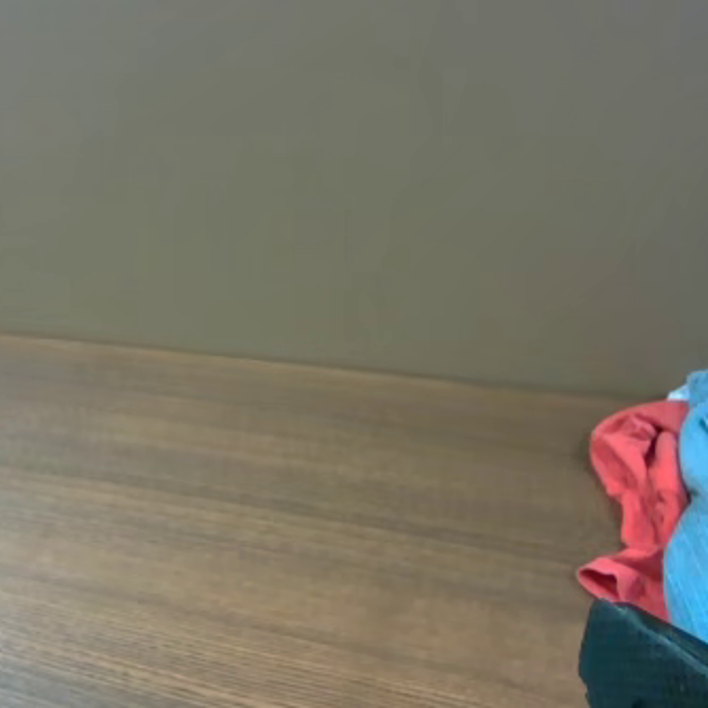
Counting only the direction the gripper points, the red cloth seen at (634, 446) is ahead of the jaw tips by 0.336 m.
Measured sideways from the fingers, the position of the red cloth is 0.249 m to the right.
